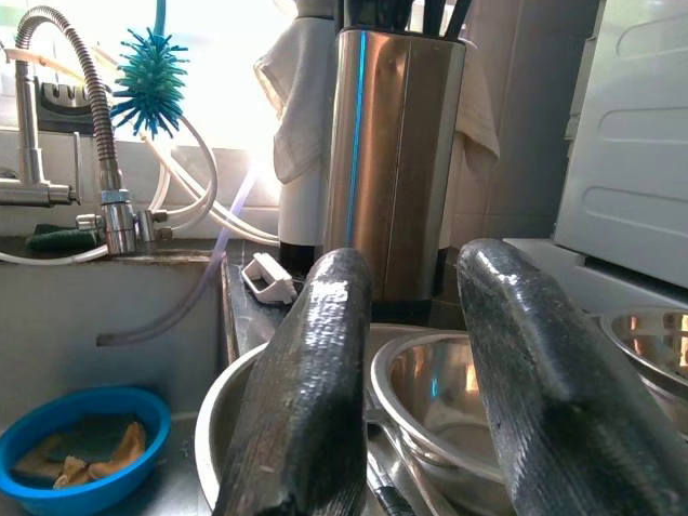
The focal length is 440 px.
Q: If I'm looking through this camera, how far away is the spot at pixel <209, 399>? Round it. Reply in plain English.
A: The camera is 7 in from the spot at pixel <209, 399>.
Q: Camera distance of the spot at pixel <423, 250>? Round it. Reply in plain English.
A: It's about 15 in away.
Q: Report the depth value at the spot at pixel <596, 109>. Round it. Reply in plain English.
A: I'd say 18 in.
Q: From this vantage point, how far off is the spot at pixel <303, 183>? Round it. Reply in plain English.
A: 17 in.
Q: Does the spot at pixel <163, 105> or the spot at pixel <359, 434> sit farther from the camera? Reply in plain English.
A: I'd go with the spot at pixel <163, 105>.
